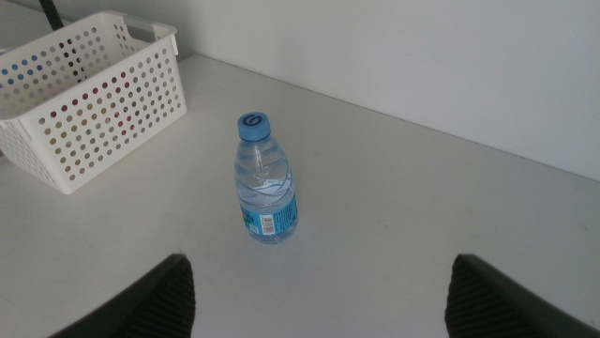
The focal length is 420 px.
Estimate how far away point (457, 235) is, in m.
0.498
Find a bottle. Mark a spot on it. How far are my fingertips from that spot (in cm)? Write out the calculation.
Where the fingertips would meet: pixel (320, 285), depth ≈ 11.9 cm
Bottle: pixel (265, 188), depth ≈ 43.6 cm
Forward = object depth − fingertip depth = 43.6 − 11.9 = 31.7 cm
Right of the fingertips ≈ -3.6 cm
Down from the fingertips ≈ -1.4 cm
Distance = √(forward² + right² + down²) = √(31.7² + (-3.6)² + (-1.4)²) = 31.9 cm
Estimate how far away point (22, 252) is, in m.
0.516
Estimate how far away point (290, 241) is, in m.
0.507
